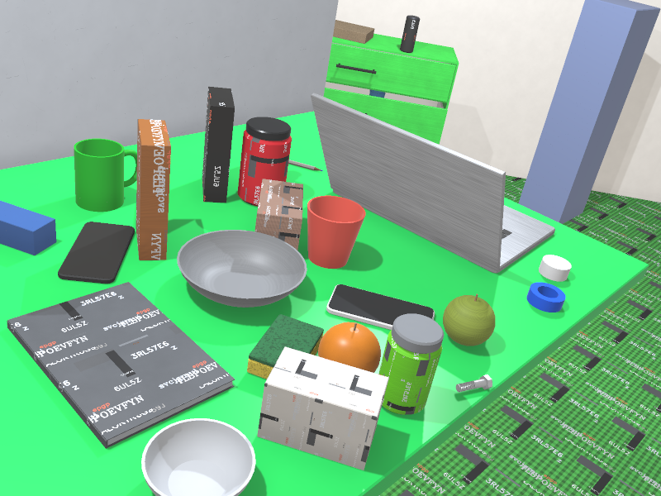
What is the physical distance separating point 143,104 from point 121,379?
700mm

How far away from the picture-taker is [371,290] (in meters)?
0.990

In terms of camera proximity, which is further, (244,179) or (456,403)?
(244,179)

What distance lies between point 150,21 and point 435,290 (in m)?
0.704

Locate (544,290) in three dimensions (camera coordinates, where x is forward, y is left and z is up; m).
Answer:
(1.046, -0.332, -0.066)

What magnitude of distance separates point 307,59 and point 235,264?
739 mm

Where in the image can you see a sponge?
(281, 338)

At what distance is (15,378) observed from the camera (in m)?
0.727

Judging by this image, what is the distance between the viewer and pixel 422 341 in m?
0.722

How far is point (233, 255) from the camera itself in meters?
0.987

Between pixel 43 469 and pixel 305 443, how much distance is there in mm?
251

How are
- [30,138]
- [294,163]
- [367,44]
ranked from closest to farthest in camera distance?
[30,138]
[294,163]
[367,44]

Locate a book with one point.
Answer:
[119,361]

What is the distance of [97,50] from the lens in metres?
1.165

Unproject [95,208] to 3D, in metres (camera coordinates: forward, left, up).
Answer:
(1.060, 0.369, 0.062)

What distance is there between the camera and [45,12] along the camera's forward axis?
107.3cm

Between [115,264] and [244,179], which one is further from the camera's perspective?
[244,179]

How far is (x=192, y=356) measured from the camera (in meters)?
0.785

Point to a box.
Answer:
(280, 211)

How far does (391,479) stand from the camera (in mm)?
708
